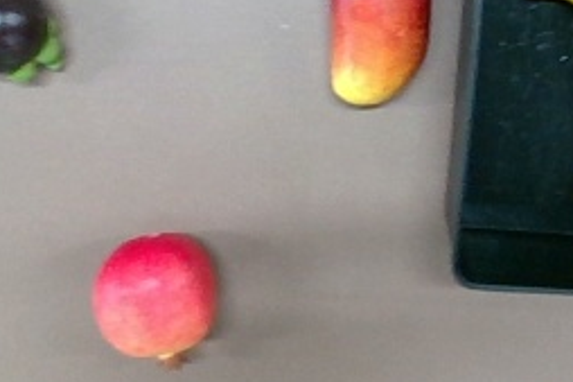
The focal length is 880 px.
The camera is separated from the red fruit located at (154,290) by 53.0 cm.
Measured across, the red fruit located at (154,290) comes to 7.5 cm.
